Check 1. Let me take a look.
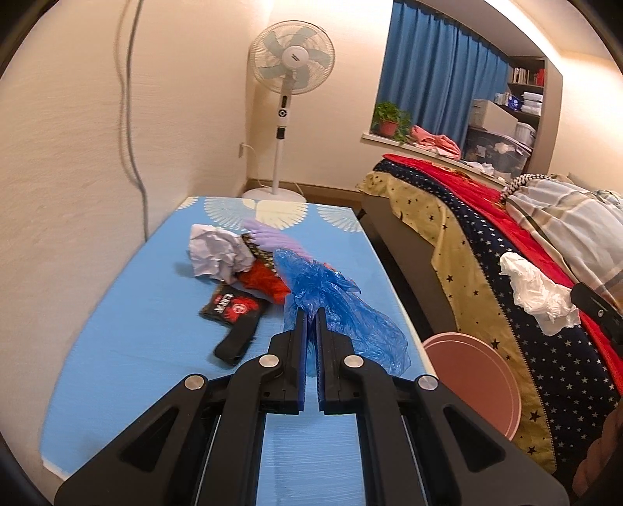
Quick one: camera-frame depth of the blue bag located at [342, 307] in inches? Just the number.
5.1
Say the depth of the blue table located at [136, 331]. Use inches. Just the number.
9.4
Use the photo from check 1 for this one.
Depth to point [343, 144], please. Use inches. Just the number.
58.3
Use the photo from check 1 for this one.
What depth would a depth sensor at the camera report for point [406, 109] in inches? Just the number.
73.4
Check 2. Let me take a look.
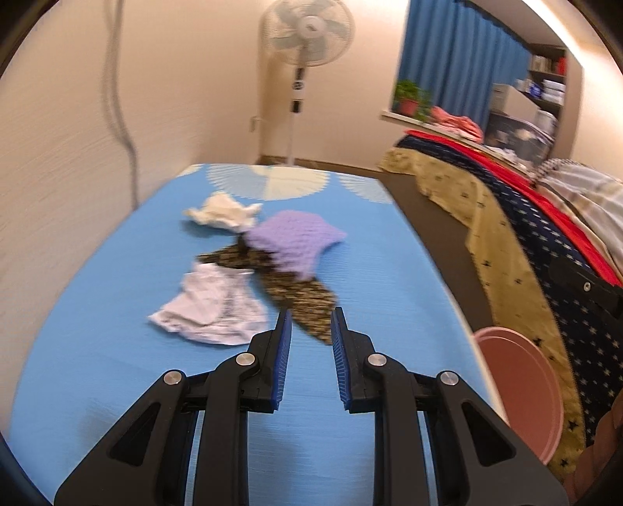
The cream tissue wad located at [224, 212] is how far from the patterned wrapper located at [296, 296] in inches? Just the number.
6.3
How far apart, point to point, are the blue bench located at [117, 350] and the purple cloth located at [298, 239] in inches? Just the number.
8.3
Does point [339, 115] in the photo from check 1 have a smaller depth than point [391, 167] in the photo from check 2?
No
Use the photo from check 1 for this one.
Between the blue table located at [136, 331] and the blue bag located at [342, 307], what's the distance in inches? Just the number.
10.9
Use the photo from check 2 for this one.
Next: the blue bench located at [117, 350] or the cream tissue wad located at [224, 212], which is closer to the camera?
blue bench
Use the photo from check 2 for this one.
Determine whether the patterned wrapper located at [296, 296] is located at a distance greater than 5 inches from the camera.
Yes
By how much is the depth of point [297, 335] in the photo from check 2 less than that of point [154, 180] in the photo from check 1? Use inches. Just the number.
7.1
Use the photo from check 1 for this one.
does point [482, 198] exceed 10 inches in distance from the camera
Yes
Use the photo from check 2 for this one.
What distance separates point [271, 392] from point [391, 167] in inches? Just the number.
44.9
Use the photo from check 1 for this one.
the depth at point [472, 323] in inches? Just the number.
17.3
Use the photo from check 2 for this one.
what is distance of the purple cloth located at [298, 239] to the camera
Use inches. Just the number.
9.6
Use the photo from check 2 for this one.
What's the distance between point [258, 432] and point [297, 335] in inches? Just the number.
3.7
